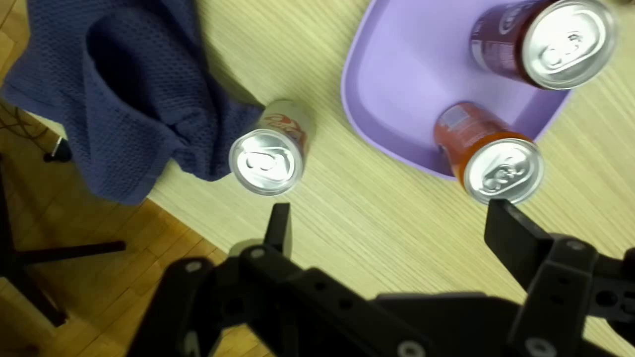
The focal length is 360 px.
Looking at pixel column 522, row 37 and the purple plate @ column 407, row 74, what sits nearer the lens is pixel column 522, row 37.
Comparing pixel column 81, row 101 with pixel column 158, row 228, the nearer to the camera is pixel column 81, row 101.
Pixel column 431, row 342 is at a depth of 7.3 cm.
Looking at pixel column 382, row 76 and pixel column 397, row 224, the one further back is pixel column 397, row 224.
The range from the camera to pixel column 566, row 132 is 34.1 cm.
